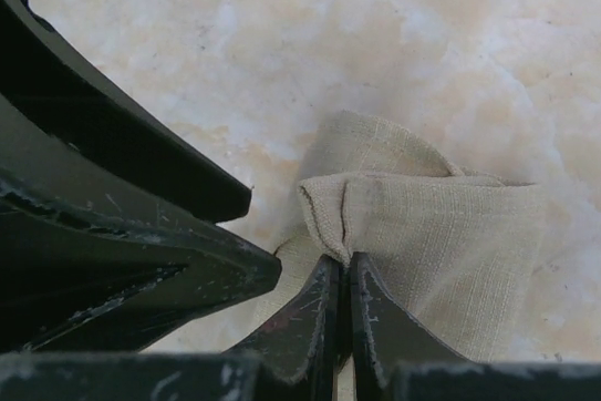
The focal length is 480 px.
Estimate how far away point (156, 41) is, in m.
0.221
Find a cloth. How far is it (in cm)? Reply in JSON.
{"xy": [444, 223], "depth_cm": 14.7}
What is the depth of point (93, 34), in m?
0.226
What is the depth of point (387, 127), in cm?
17.4
